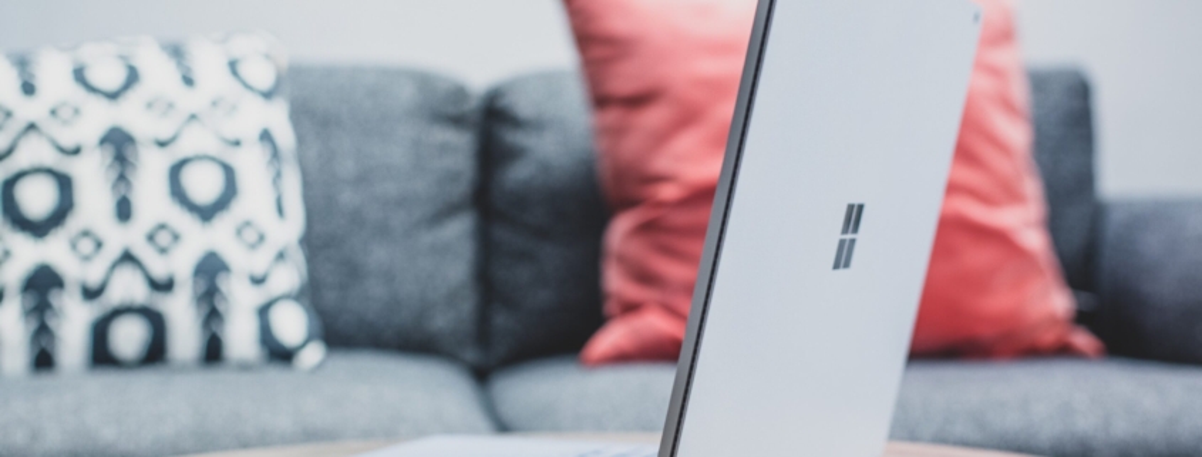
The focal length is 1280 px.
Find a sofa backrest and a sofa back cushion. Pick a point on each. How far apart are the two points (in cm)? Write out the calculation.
Sofa backrest: at (524, 209), depth ≈ 155.9 cm
Sofa back cushion: at (568, 180), depth ≈ 155.5 cm
Gap across the image ≈ 6.5 cm
Depth gap = 155.9 - 155.5 = 0.4 cm
Straight-line distance = √(gap across the image² + depth gap²) = √(6.5² + 0.4²) = 6.5 cm
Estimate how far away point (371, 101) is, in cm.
155.5
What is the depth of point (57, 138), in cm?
130.7
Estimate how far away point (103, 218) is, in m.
1.303
